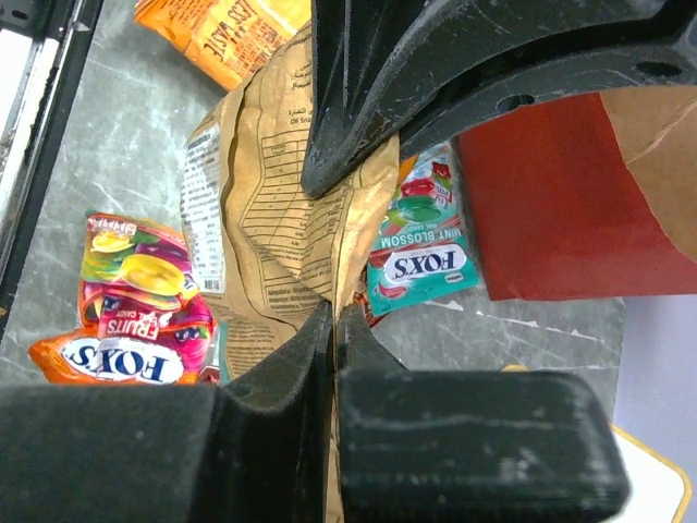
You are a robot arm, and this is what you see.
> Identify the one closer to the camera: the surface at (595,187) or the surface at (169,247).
The surface at (595,187) is nearer the lens.
